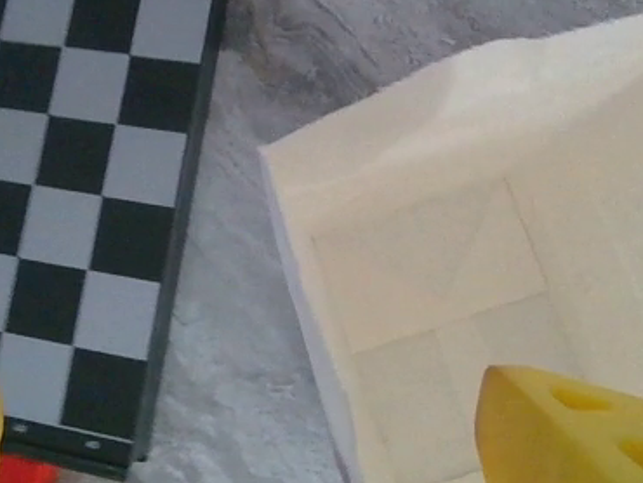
Estimate depth: the pale paper bag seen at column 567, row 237.
1. 18.5 centimetres
2. 5.2 centimetres
3. 9.8 centimetres
4. 35.1 centimetres
4
Would a 50 centimetres advance of the TCP along its approach vector fall short of the checkerboard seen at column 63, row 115?
1. Yes
2. No
2
What lateral offset separates the checkerboard from the gripper's fingertips?
1. left by 9.6 centimetres
2. right by 9.6 centimetres
1
Should you shift left or right to be lined up with the pale paper bag?
1. left
2. right
2
